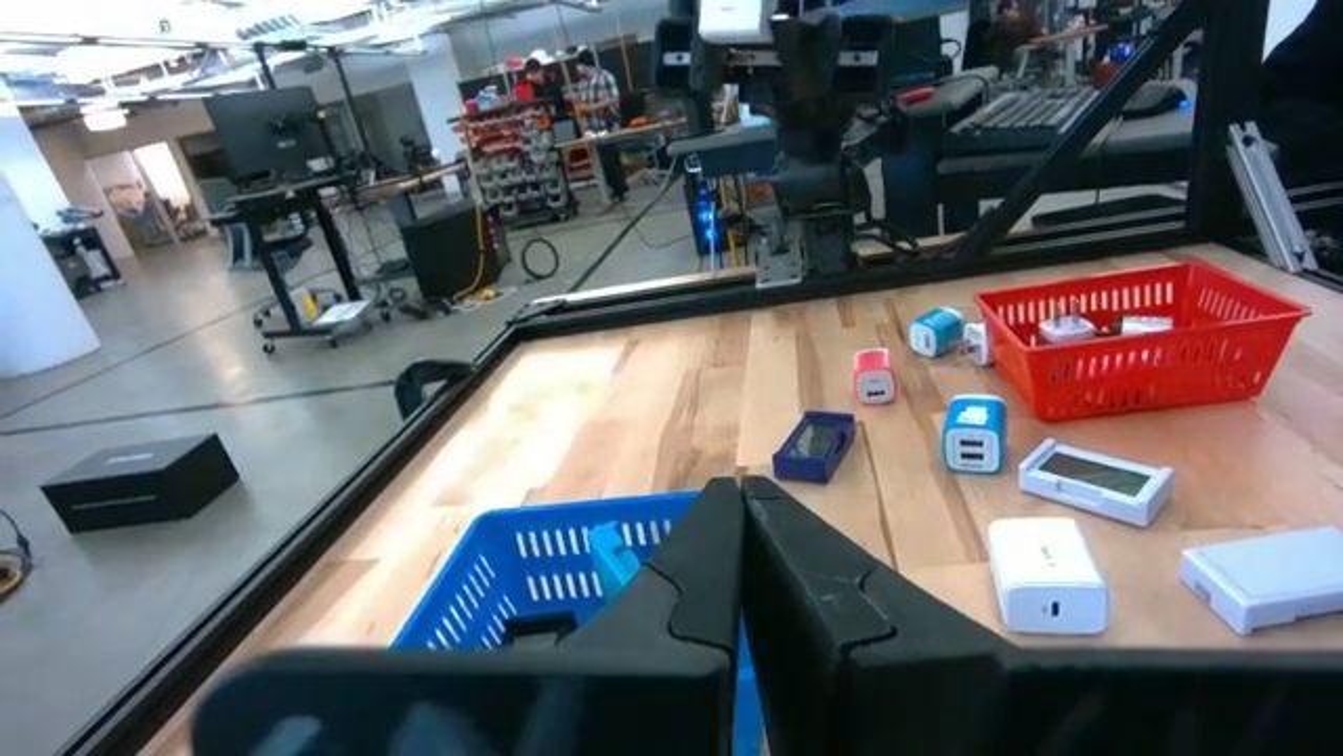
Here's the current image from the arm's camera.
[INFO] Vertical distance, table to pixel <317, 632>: 0 mm
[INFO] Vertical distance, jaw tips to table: 178 mm
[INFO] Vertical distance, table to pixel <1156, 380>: 22 mm
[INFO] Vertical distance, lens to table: 242 mm
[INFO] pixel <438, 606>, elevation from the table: 53 mm
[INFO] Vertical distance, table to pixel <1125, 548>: 0 mm
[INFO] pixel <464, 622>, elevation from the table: 37 mm
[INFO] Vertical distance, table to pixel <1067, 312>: 29 mm
